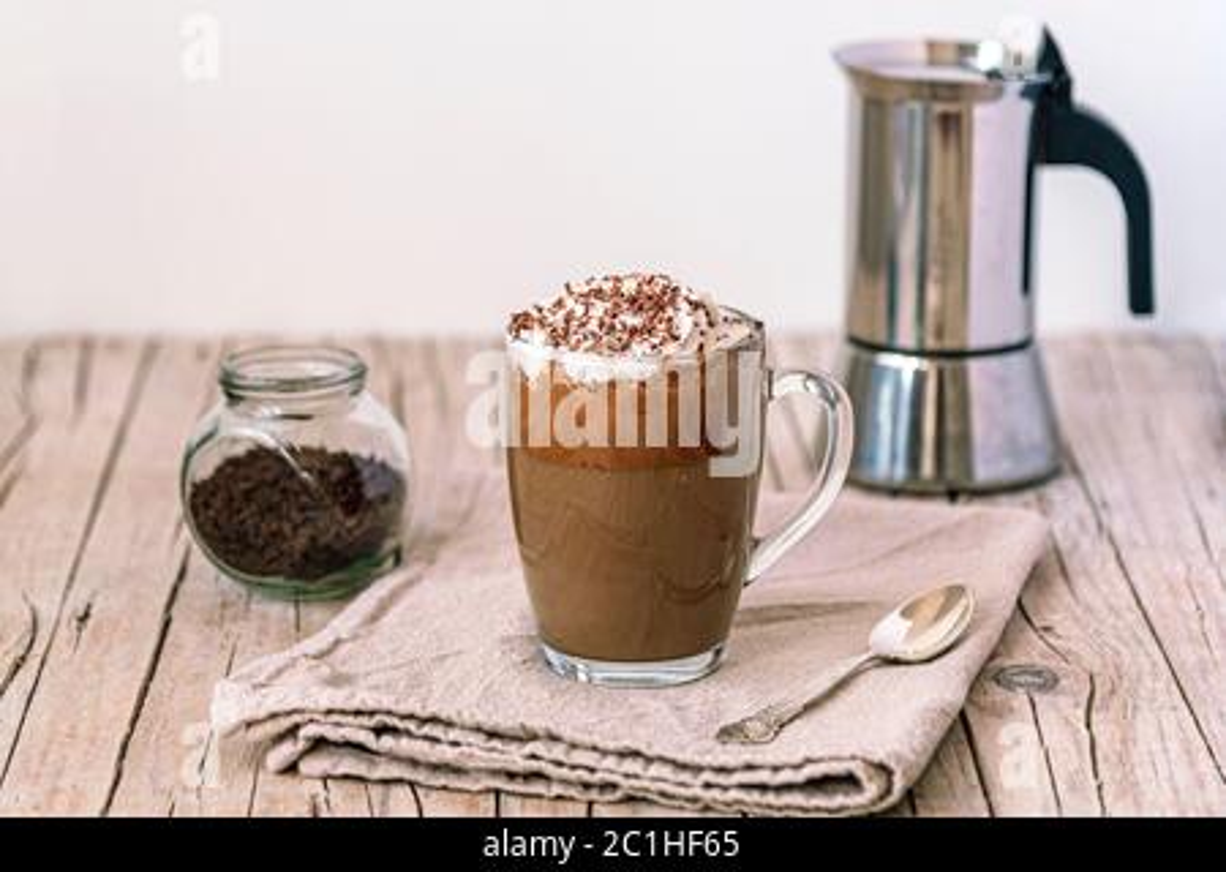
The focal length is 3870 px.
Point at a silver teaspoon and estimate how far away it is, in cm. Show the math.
Position in the image: (886, 644)
Endpoints: (726, 742), (973, 598)
Apparent size = sqrt((973 - 726)^2 + (742 - 598)^2) = 286 px
Actual size: about 9.2 cm
Distance from the camera = focal length * actual size / apparent size = 3870 * 9.2 / 286 = 124.5 cm
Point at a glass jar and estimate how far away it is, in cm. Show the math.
Position in the image: (298, 475)
Endpoints: (279, 347), (314, 598)
Apparent size = sqrt((314 - 279)^2 + (598 - 347)^2) = 253 px
Actual size: about 8.6 cm
Distance from the camera = focal length * actual size / apparent size = 3870 * 8.6 / 253 = 131.5 cm
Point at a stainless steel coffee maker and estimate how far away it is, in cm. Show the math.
Position in the image: (963, 257)
Endpoints: (941, 491), (979, 44)
Apparent size = sqrt((979 - 941)^2 + (491 - 44)^2) = 449 px
Actual size: about 16.7 cm
Distance from the camera = focal length * actual size / apparent size = 3870 * 16.7 / 449 = 143.9 cm
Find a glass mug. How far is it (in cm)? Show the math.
Position in the image: (652, 500)
Endpoints: (576, 679), (728, 312)
Apparent size = sqrt((728 - 576)^2 + (679 - 312)^2) = 397 px
Actual size: about 12.4 cm
Distance from the camera = focal length * actual size / apparent size = 3870 * 12.4 / 397 = 120.9 cm
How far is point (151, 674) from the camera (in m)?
1.249
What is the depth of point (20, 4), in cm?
162.1
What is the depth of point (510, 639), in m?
1.242
